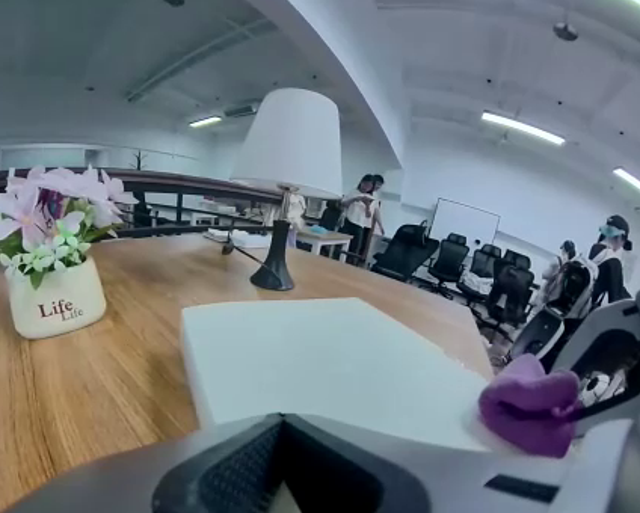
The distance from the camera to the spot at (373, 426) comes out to 12.0 centimetres.
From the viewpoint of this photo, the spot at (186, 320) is 16.9 centimetres away.
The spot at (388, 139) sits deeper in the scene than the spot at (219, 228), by 216.7 centimetres.
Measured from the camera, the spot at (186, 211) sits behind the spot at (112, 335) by 225.8 centimetres.
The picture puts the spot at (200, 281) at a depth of 40.6 centimetres.
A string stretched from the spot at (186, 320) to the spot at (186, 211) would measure 276.9 centimetres.
